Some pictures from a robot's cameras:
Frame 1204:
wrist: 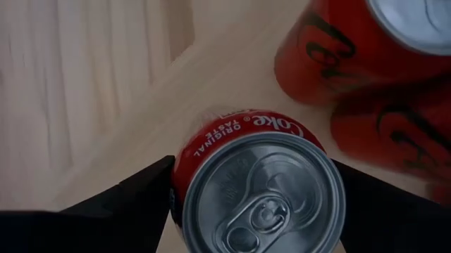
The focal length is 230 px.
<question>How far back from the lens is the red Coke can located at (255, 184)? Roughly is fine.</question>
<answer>7 cm.</answer>
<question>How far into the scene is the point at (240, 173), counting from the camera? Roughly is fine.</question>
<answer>7 cm.</answer>
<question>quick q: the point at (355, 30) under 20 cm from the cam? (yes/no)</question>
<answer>Yes.</answer>
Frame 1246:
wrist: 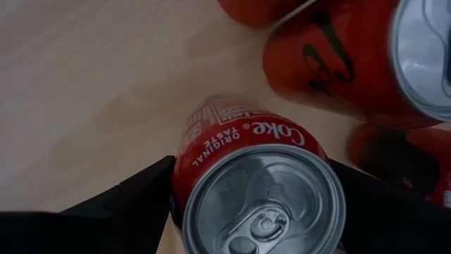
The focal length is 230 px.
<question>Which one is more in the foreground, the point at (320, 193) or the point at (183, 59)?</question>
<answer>The point at (320, 193).</answer>
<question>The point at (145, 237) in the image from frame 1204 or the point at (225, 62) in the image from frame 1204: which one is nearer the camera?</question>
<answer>The point at (145, 237) in the image from frame 1204.</answer>
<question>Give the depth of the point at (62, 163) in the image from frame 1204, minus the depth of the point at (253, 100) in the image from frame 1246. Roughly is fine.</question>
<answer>6 cm.</answer>
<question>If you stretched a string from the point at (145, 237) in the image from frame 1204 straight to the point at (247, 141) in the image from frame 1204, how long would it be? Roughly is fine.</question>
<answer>5 cm.</answer>
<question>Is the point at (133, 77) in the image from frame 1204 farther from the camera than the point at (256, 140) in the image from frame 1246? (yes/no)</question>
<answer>Yes.</answer>
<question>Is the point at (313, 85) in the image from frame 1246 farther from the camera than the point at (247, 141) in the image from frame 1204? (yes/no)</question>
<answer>Yes.</answer>
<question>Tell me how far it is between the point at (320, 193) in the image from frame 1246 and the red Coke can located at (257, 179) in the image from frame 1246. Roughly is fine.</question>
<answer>2 cm.</answer>
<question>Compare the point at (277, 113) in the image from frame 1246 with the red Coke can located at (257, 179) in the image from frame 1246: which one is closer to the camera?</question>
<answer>The red Coke can located at (257, 179) in the image from frame 1246.</answer>
